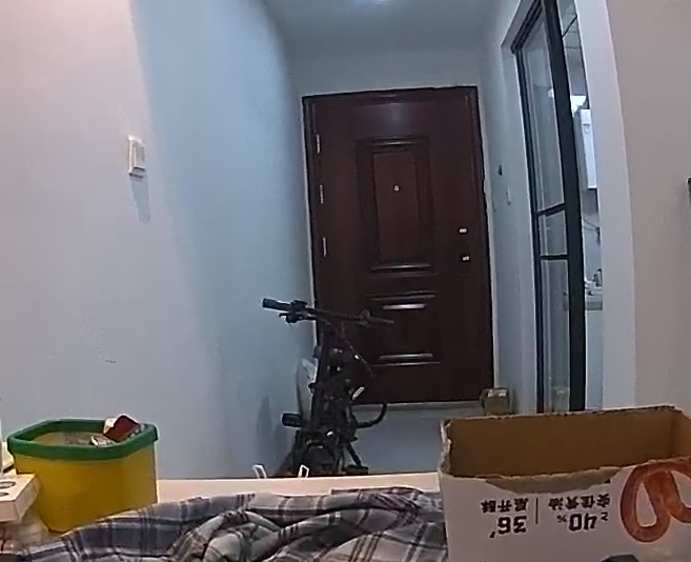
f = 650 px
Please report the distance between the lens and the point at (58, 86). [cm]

Looks like 113.5 centimetres.

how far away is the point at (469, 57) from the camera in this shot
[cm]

That's 426.4 centimetres.

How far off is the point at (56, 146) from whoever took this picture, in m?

It's 1.126 metres away.

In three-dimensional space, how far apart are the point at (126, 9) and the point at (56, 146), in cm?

approx 55.1 centimetres

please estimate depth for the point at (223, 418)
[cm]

Depth: 211.1 centimetres.

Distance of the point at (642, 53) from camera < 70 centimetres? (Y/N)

N

